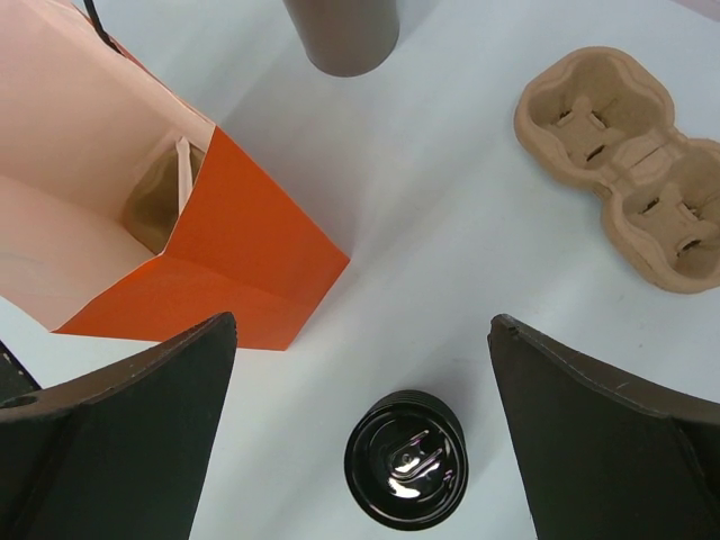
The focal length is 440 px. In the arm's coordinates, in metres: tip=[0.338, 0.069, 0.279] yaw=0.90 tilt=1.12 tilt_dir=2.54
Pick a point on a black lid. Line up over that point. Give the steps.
Black lid: pixel (406, 458)
Where the gripper would land: (408, 355)
Gap right in the image ≈ 0.000 m
Gap up in the image ≈ -0.078 m
Image right, in the arm's axes = (cos(yaw), sin(yaw)) = (cos(0.90), sin(0.90)) = (0.622, 0.783)
Image up, in the arm's axes = (-sin(yaw), cos(yaw)) = (-0.783, 0.622)
Move = gap right * image right + gap up * image up = 0.000 * (0.622, 0.783) + (-0.078) * (-0.783, 0.622) = (0.061, -0.049) m
Goal = tip + move = (0.338, 0.069) + (0.061, -0.049) = (0.399, 0.020) m
Distance to move = sqrt(0.061^2 + (-0.049)^2) = 0.078 m
Already lined up (within 0.02 m)? 0.078 >= 0.02, so no
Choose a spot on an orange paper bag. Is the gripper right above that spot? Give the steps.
Orange paper bag: pixel (143, 227)
Where the gripper would land: (408, 355)
Gap right in the image ≈ -0.258 m
Gap up in the image ≈ 0.127 m
Image right, in the arm's axes = (cos(yaw), sin(yaw)) = (cos(0.90), sin(0.90)) = (0.622, 0.783)
Image up, in the arm's axes = (-sin(yaw), cos(yaw)) = (-0.783, 0.622)
Move = gap right * image right + gap up * image up = -0.258 * (0.622, 0.783) + 0.127 * (-0.783, 0.622) = (-0.260, -0.123) m
Goal = tip + move = (0.338, 0.069) + (-0.260, -0.123) = (0.078, -0.054) m
Distance to move = sqrt((-0.260)^2 + (-0.123)^2) = 0.288 m
Lined up (within 0.02 m)? 0.288 >= 0.02, so no
